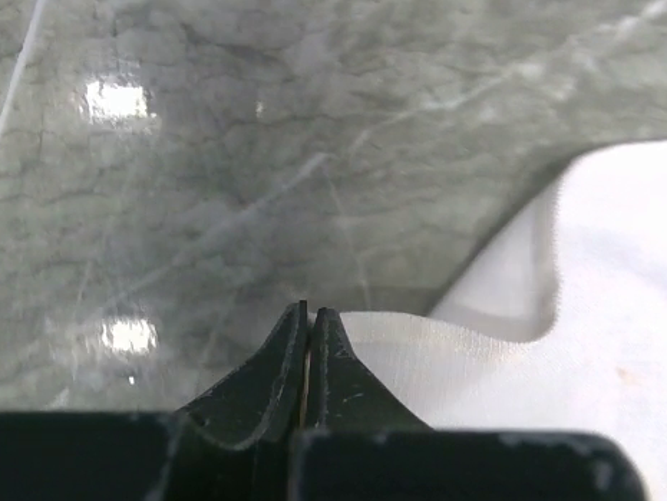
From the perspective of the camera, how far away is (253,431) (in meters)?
0.07

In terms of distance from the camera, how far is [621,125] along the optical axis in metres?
0.19

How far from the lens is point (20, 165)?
0.15m

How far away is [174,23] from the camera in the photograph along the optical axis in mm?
151

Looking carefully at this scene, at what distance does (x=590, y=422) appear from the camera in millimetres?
216

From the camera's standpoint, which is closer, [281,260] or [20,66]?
[20,66]

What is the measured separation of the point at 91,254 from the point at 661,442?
0.23 m

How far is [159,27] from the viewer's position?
0.494 ft

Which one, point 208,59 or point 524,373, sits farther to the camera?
point 524,373

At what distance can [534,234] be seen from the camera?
0.19 metres

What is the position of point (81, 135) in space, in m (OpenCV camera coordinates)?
(-0.069, -0.031, 0.153)

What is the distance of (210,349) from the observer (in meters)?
0.18

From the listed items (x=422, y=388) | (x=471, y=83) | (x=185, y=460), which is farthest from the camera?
(x=422, y=388)

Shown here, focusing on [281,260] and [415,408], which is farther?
[415,408]

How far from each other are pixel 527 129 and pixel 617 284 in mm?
69

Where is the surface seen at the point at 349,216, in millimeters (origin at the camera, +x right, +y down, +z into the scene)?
(5, -11, 176)

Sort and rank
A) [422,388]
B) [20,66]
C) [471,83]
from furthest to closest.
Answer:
[422,388] → [471,83] → [20,66]

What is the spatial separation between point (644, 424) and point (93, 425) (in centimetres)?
24.2

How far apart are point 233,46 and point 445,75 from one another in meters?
0.06

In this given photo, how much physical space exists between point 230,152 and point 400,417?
106 millimetres

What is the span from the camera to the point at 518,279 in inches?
7.64

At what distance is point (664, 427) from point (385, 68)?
183 mm

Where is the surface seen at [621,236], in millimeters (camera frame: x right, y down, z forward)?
(102, -5, 198)
